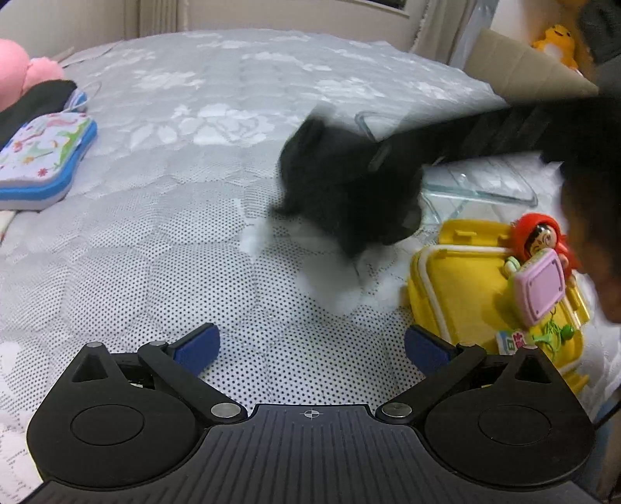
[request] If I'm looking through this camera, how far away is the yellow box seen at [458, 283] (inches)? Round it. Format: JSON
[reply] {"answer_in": 8}
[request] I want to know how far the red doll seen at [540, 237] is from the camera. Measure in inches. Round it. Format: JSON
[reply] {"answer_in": 8}
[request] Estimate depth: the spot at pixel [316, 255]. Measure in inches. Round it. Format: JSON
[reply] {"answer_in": 8}
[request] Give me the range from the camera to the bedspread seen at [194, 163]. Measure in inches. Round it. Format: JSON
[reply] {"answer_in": 10}
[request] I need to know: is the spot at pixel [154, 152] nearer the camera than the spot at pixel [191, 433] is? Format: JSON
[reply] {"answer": false}
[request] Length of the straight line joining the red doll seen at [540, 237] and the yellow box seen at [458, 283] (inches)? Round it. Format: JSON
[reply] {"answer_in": 4}
